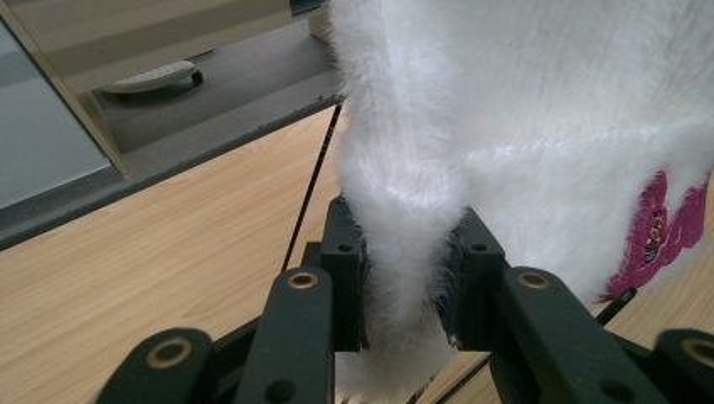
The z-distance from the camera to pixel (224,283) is 32.4 centimeters.
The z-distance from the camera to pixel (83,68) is 106.8 centimeters.
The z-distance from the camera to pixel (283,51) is 188.9 centimeters.
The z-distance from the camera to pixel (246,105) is 157.1 centimeters.
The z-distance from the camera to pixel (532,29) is 9.3 centimeters.
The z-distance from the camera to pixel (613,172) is 13.1 centimeters.
